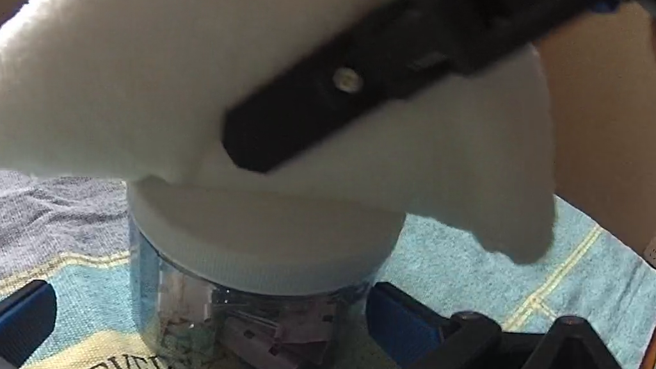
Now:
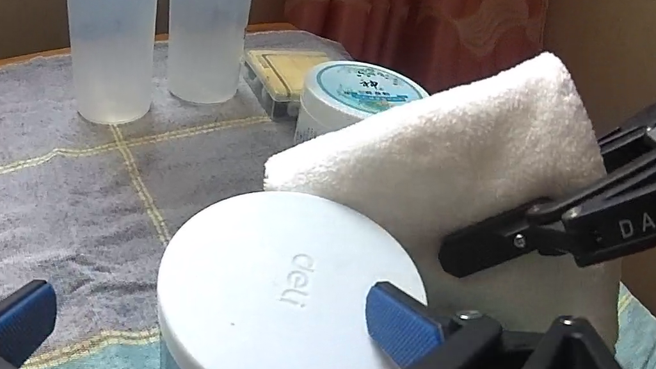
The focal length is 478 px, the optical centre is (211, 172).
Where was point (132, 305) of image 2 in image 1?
[91, 234]
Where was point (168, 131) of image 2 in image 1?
hidden
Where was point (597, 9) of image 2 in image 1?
out of view
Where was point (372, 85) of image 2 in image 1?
hidden
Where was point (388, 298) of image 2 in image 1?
on the gripper
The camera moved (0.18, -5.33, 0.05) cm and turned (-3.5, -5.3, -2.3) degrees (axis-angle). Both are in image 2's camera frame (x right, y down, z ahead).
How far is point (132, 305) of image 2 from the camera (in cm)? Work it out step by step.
Same point in image 1: (91, 234)
Lens distortion: small
With the camera's turn undone = (91, 234) rotated by (3.5, 5.3, 2.3) degrees = (136, 200)
Shift in y = 200 − 305 = -105 px
Pixels from centre = 200 − 172 = 28 px
Depth = (focal length × move down − pixels from centre × move ahead) / shift = (478 × (-5.33) − 28 × 0.05) / (-105) = (-2547.74 − 1.4) / (-105) = -2549.14 / (-105) = 24.3 cm
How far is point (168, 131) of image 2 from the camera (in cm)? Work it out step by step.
Same point in image 1: hidden, so can't triangulate
Depth ≈ 36.4 cm
